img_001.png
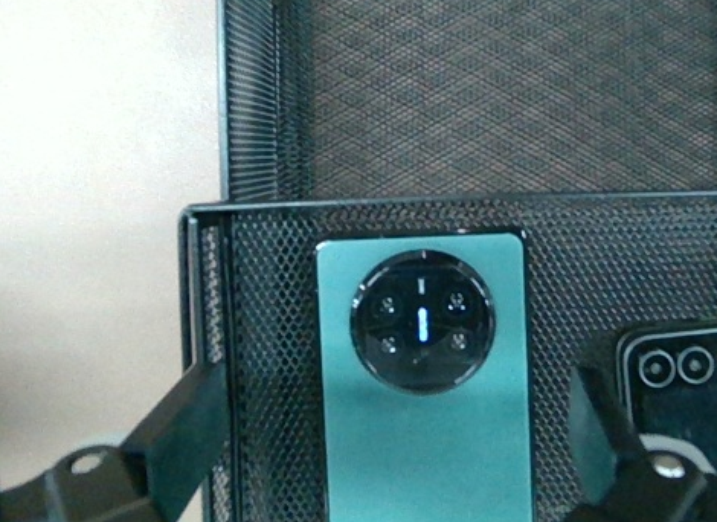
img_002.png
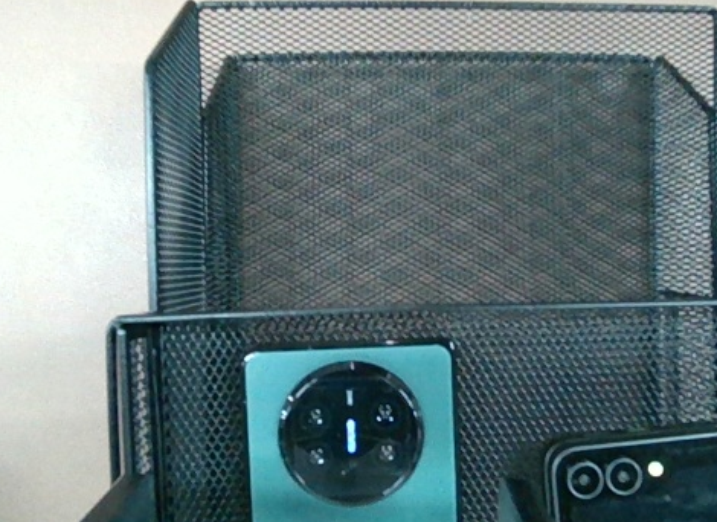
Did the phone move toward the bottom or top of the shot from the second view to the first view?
top
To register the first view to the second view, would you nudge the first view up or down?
down
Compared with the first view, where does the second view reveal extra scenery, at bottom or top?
top
